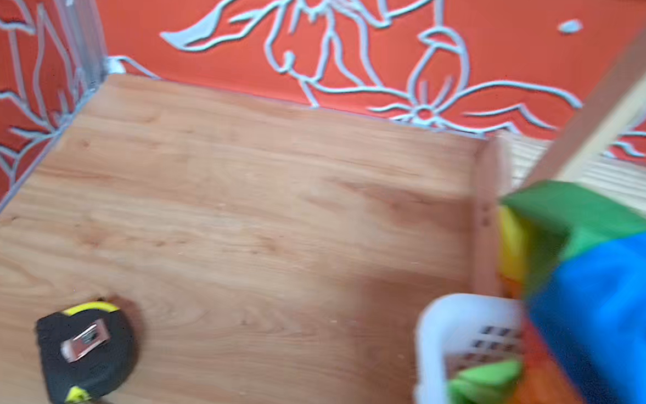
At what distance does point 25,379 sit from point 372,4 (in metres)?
0.522

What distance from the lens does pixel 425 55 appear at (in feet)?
1.752

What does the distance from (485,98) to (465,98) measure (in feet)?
0.081

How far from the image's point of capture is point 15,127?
15.27 inches

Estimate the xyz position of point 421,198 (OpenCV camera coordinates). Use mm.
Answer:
(111, -2, 465)

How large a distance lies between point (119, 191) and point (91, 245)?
7.2 cm

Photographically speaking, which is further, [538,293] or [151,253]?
[151,253]

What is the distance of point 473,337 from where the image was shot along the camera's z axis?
0.820ft

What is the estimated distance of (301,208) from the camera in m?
0.420

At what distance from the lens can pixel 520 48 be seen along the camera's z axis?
20.69 inches

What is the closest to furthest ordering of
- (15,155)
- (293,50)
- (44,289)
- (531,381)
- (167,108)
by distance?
1. (531,381)
2. (44,289)
3. (15,155)
4. (167,108)
5. (293,50)

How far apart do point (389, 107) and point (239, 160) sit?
24.8 cm

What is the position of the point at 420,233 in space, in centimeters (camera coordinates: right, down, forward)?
(10.2, 3.4, 42.9)

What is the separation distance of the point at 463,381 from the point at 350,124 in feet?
1.197

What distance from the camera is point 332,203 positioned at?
43.4 centimetres

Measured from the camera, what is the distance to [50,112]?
445 mm

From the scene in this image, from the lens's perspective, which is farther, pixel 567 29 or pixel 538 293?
pixel 567 29

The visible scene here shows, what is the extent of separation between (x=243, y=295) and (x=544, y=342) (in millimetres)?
226

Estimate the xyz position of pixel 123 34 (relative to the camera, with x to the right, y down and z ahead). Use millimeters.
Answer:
(-288, -225, 511)

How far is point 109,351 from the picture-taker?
247mm

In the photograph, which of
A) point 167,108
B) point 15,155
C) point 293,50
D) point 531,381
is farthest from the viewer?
point 293,50

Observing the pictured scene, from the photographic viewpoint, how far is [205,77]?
0.556 m
